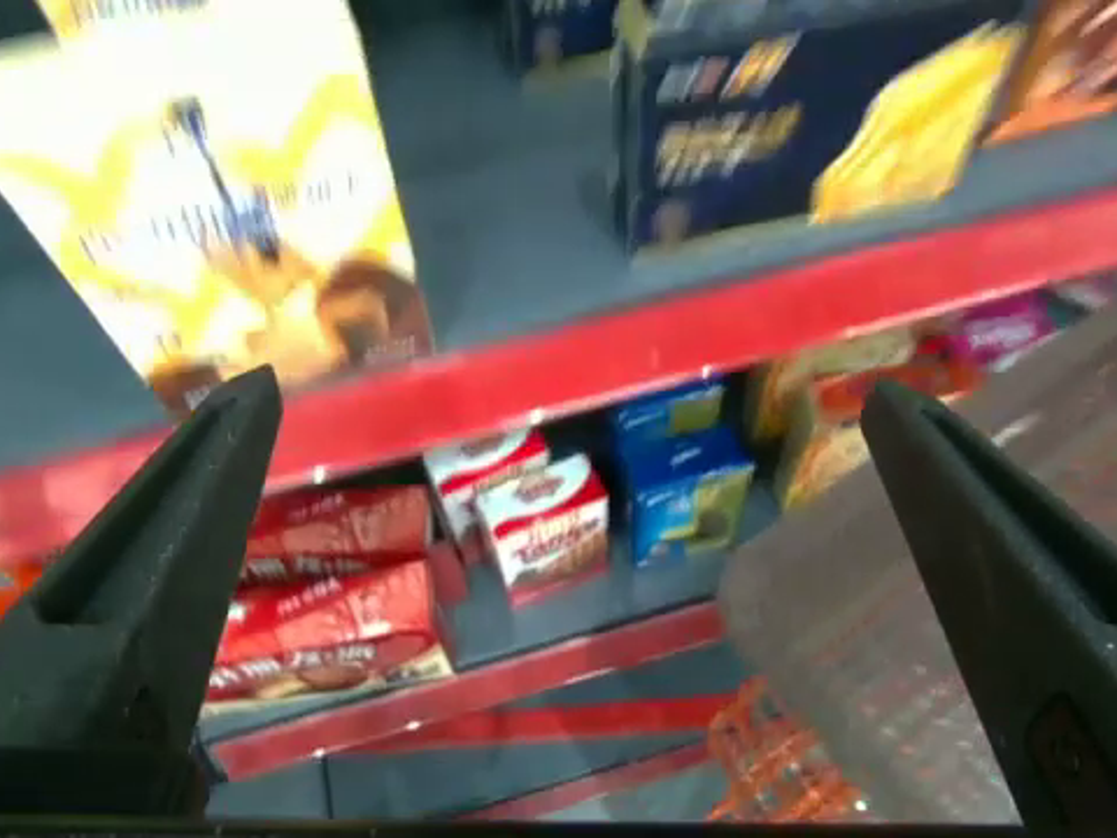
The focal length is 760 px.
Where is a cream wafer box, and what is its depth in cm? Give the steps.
Position in the image: (201, 199)
Opposite edges: (28, 229), (384, 140)
Size in the image = sqrt((384 - 28)^2 + (229 - 140)^2) = 367 px
Real size: about 11.3 cm
Distance = focal length * real size / size in the image = 760 * 11.3 / 367 = 23.4 cm
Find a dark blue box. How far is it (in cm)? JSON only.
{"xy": [831, 117], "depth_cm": 31.5}
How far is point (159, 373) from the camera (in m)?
0.29
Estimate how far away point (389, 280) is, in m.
0.29
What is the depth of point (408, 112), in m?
0.44
